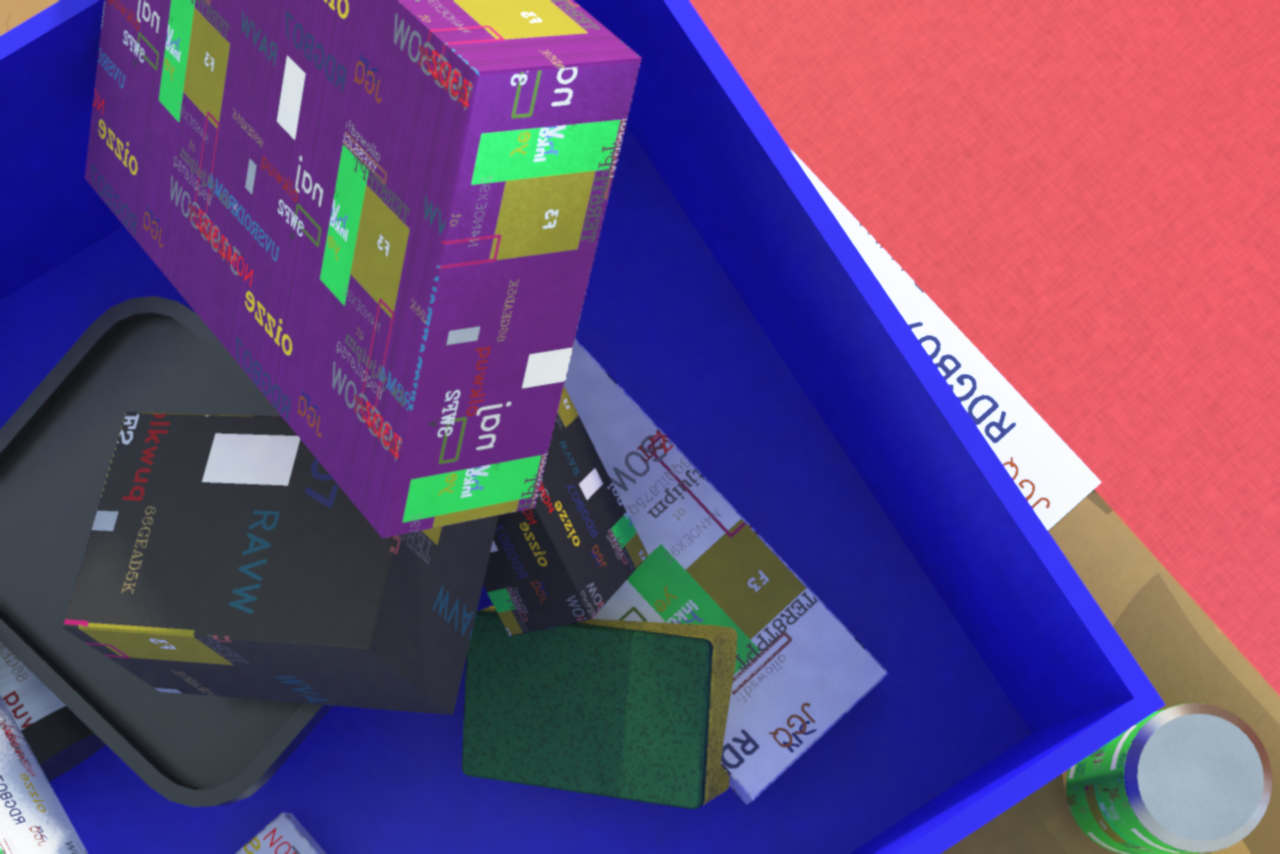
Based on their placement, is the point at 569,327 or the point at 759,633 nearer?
the point at 569,327

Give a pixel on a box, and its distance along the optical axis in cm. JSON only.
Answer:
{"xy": [269, 574], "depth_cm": 84.7}

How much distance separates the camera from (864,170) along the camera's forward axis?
1.896 m

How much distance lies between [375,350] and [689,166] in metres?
0.283

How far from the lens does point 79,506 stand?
0.978 metres

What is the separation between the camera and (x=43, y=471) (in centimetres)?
98.2

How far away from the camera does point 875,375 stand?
896 mm

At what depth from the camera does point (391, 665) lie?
2.739 ft

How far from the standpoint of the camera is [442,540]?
0.866 metres

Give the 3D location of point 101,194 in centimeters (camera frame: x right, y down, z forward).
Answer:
(-19.0, -8.2, 88.6)

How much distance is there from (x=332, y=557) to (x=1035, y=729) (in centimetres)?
32.5

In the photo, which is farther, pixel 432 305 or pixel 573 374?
pixel 573 374

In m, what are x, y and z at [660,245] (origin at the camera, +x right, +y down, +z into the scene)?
(0.009, -0.077, 1.064)

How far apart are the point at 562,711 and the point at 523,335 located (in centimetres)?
26.1

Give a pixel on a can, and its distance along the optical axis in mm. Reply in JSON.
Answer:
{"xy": [1173, 784], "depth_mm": 895}

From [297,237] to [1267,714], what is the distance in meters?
0.482

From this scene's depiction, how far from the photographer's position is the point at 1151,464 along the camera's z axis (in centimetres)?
185.7

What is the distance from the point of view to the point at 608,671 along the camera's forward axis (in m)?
0.953

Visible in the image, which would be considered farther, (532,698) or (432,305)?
(532,698)
